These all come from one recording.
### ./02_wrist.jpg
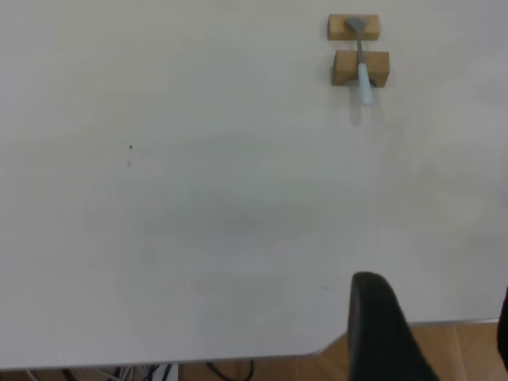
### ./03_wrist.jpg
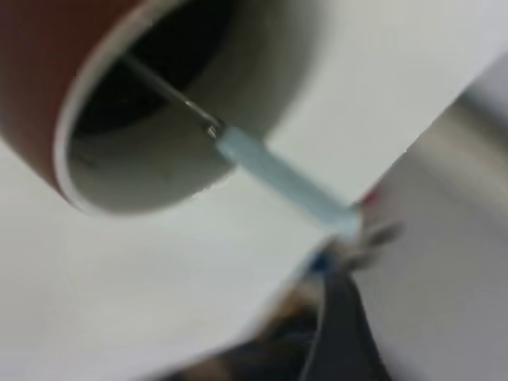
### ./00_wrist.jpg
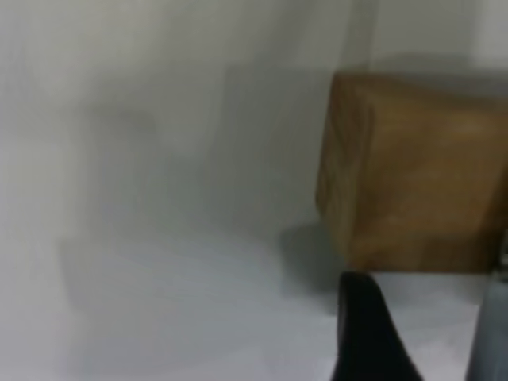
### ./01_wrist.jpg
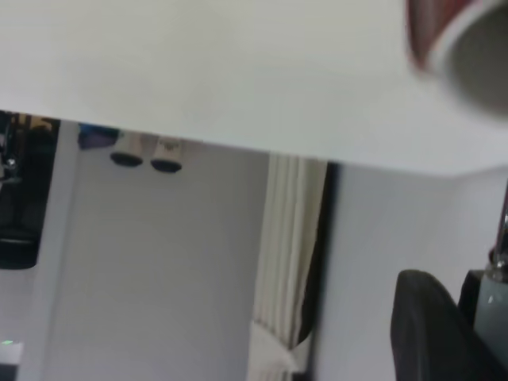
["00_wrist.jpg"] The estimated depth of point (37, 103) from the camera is 4.9 inches.
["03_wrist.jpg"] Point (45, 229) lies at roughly 11.6 inches from the camera.
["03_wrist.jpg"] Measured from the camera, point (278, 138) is 14.1 inches away.
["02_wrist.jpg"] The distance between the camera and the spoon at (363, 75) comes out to 22.1 inches.
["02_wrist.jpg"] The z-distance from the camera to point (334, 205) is 20.4 inches.
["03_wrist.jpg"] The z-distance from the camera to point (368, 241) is 50.7 inches.
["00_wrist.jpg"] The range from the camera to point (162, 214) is 5.4 inches.
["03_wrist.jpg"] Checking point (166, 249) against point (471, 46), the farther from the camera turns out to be point (471, 46).
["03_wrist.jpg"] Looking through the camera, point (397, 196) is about 49.3 inches away.
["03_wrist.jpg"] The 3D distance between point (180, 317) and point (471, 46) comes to 16.2 inches.
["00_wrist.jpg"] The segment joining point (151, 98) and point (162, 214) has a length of 1.3 inches.
